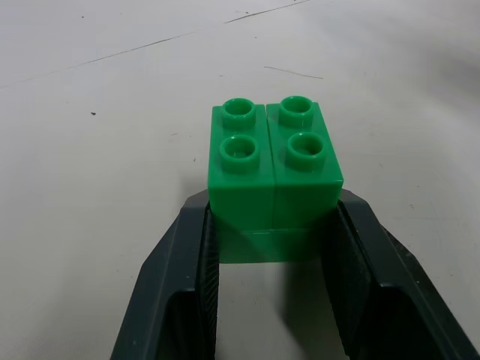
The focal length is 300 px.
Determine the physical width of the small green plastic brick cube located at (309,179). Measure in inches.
around 0.6 in
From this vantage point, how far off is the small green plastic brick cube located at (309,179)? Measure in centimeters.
around 7.1 cm
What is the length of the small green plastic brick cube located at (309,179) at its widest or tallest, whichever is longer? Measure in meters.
around 0.038 m
